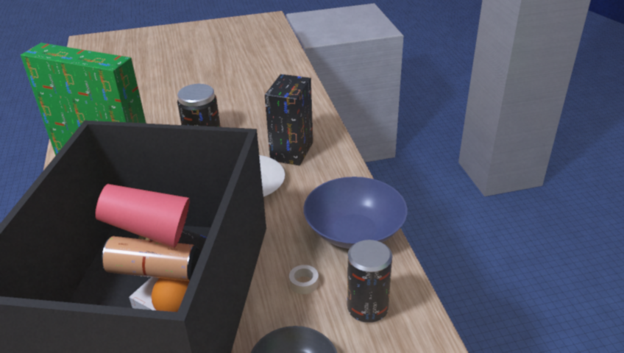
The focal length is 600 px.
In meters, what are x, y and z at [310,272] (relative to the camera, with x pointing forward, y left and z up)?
(1.008, 0.002, -0.161)

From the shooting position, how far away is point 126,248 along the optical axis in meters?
0.867

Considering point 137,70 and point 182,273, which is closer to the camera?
point 182,273

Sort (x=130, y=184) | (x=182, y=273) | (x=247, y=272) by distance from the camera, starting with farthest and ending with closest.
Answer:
(x=130, y=184)
(x=247, y=272)
(x=182, y=273)

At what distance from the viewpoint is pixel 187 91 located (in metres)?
1.306

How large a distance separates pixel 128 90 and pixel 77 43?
0.878m

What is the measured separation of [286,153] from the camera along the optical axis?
1266mm

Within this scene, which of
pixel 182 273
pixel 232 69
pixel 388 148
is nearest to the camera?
pixel 182 273

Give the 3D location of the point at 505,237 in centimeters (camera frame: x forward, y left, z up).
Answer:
(204.2, -65.9, -20.9)

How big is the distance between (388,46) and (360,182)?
1097 millimetres

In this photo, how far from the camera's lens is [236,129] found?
0.989m

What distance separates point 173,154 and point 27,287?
30.9 centimetres

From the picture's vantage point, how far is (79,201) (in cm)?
100.2

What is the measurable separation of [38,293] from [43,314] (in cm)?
21.9

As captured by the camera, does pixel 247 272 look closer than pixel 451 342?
No

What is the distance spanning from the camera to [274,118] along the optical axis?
4.010ft

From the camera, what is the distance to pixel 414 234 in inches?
81.32

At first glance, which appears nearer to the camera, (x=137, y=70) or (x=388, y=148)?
(x=137, y=70)

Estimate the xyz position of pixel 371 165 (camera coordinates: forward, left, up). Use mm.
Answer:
(2393, -236, 42)

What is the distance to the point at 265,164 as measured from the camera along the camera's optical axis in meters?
1.262

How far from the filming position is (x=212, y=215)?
3.622 ft

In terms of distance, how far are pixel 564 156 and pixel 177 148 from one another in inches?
73.36

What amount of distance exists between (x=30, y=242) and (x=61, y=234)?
0.273 ft
